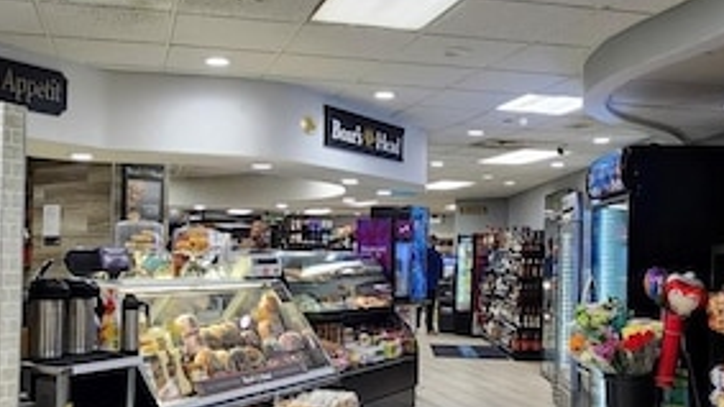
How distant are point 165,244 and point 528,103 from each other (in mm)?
3676

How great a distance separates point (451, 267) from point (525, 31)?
1287 centimetres

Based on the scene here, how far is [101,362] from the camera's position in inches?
164

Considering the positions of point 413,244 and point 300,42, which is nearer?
point 300,42

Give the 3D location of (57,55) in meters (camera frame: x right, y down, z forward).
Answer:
(-2.34, -1.13, 6.03)

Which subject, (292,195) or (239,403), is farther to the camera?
(292,195)

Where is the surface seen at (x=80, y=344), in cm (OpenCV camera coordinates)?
(-160, 80, 434)

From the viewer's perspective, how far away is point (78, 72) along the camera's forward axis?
20.8 feet

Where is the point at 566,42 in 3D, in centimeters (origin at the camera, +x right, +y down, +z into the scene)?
(142, -110, 544)

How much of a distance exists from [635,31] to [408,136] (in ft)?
13.6

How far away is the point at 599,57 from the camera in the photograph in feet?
18.2

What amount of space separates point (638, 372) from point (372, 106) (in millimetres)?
4274

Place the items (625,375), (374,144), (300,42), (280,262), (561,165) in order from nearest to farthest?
(625,375), (300,42), (280,262), (374,144), (561,165)

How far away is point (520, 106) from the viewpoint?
7.63 m

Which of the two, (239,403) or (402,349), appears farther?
(402,349)

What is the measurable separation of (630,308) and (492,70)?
231 cm

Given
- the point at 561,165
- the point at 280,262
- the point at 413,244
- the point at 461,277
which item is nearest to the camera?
the point at 280,262

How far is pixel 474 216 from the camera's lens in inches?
713

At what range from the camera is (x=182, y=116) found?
676 centimetres

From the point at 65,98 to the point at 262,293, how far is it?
2218mm

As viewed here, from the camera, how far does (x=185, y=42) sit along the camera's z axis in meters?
5.65

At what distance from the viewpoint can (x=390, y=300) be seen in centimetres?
790

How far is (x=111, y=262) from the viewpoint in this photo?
203 inches
